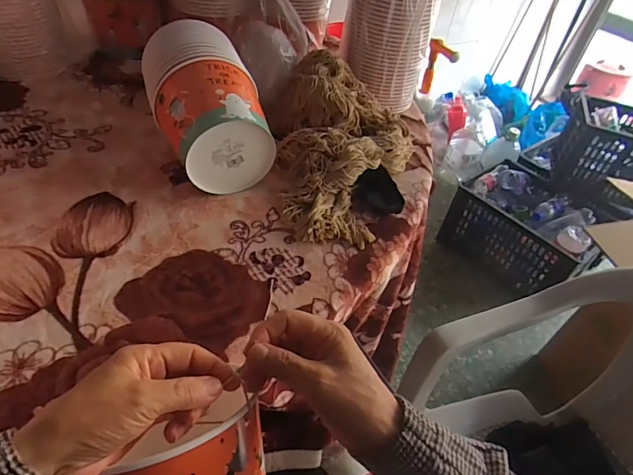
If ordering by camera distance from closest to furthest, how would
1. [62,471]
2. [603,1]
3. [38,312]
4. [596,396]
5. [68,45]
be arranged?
1. [62,471]
2. [38,312]
3. [596,396]
4. [68,45]
5. [603,1]

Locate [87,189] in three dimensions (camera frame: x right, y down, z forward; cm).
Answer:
(-33.8, -7.1, 61.2)

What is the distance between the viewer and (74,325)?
0.449m

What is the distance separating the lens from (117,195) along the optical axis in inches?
23.99

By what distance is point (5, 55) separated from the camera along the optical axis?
2.546 feet

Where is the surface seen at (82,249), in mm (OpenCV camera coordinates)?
(-297, 16, 528)

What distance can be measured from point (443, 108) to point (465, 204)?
765 mm

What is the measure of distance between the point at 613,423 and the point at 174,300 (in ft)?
2.625

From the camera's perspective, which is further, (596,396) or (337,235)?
(596,396)

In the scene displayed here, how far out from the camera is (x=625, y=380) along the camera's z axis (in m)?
0.735

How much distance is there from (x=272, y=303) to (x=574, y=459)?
662 mm

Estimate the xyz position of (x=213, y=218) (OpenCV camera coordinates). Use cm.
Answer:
(-14.6, -2.6, 59.1)

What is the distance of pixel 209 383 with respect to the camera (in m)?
0.287

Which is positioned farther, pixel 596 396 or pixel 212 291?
pixel 596 396

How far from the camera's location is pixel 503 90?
2332 millimetres

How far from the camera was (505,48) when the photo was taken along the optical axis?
2.288 meters

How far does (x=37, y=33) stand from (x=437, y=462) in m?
0.950

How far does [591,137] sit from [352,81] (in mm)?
1052

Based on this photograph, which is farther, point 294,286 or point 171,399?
point 294,286

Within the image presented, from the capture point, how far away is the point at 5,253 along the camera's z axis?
51.0 cm

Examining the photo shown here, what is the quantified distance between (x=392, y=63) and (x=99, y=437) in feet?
2.502

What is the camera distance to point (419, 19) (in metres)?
0.727

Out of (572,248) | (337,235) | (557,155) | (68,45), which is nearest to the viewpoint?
(337,235)
